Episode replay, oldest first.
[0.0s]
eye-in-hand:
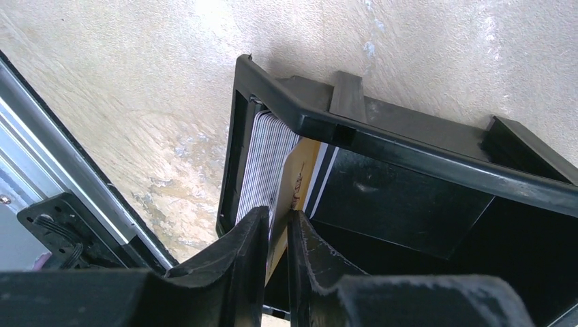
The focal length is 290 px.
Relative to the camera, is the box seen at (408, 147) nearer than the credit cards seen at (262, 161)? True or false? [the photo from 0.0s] True.
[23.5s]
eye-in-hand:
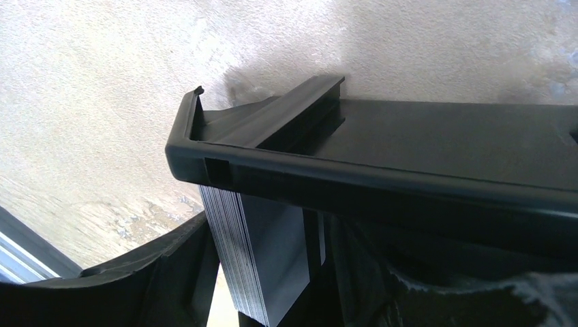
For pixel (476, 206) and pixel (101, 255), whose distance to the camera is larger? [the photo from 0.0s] pixel (101, 255)
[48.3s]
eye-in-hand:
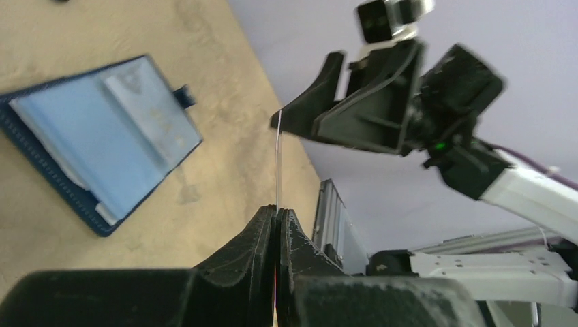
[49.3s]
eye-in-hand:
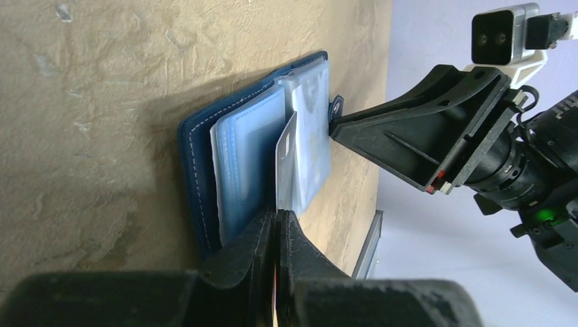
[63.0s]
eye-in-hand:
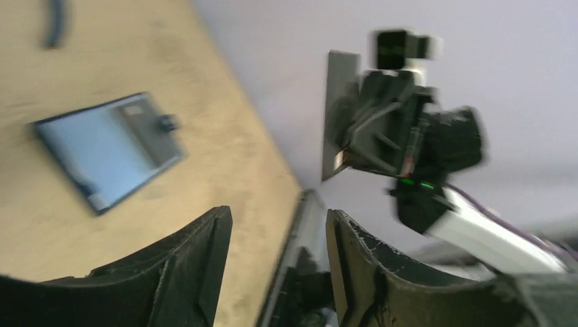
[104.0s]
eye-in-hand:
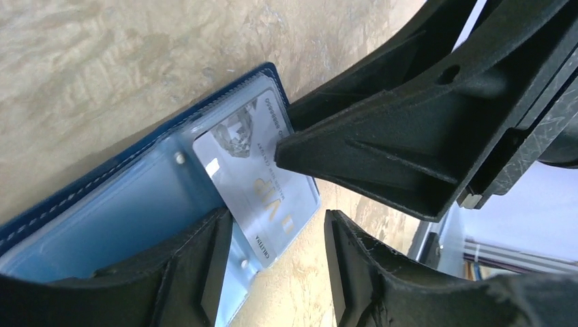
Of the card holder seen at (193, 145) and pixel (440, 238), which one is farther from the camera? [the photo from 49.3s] pixel (440, 238)
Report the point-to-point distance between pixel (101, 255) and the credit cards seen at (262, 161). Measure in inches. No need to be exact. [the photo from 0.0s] 9
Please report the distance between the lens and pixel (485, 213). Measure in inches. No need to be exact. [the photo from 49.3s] 12
